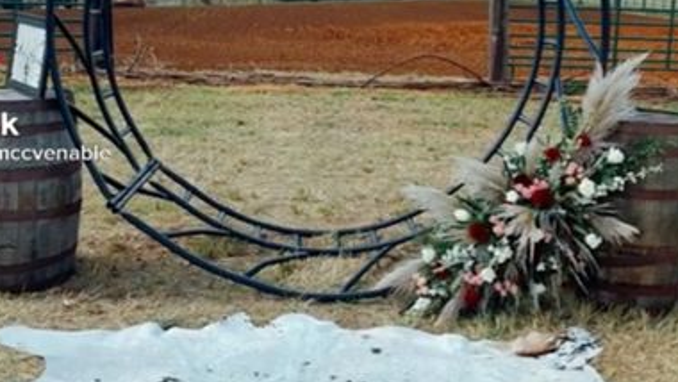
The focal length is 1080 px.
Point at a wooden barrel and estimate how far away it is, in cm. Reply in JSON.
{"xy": [8, 193], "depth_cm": 457.1}
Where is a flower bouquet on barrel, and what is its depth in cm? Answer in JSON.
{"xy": [529, 215], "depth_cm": 430.6}
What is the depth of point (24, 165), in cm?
460.4
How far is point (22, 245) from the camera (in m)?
4.618
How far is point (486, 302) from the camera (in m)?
4.394
